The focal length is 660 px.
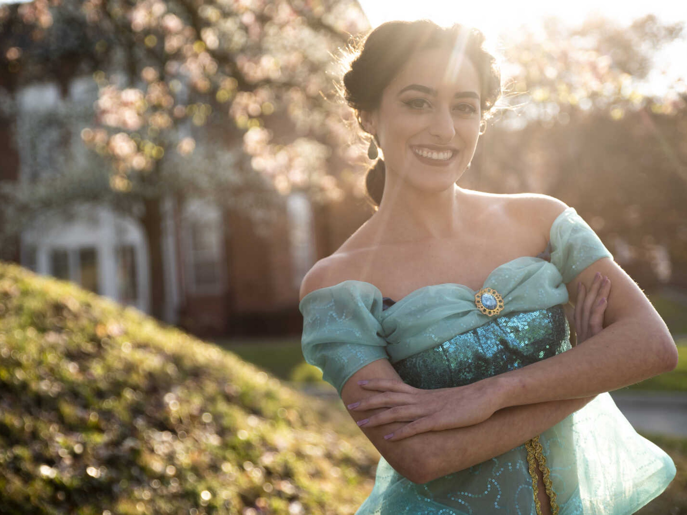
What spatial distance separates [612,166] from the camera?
1680 cm

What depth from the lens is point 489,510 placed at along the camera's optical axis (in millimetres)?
2079

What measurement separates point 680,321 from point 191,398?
67.1 ft

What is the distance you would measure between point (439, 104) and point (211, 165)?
16.3 m

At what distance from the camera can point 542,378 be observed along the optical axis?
6.41ft

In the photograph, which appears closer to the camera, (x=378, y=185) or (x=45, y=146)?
(x=378, y=185)

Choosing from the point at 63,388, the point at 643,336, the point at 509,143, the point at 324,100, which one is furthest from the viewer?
the point at 509,143

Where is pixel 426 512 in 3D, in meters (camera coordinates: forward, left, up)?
(2.11, -0.26, -0.81)

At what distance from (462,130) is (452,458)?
1052 millimetres

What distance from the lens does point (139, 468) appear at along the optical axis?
4853 mm

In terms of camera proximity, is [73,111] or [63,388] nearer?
[63,388]

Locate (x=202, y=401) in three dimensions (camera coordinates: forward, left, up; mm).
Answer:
(6499, 1382, -1419)

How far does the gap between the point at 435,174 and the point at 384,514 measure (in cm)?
115

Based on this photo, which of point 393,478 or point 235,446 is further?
point 235,446

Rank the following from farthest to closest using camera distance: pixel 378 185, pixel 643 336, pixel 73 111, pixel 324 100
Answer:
1. pixel 73 111
2. pixel 324 100
3. pixel 378 185
4. pixel 643 336

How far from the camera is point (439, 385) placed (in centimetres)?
212

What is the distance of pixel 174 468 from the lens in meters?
5.01

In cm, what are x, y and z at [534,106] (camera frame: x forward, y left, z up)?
(1285, -370, 292)

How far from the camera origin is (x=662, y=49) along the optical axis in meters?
12.5

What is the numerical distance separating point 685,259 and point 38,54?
17485 mm

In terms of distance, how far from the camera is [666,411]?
9234 millimetres

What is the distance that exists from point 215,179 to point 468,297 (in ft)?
54.1

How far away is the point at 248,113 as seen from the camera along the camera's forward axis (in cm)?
930
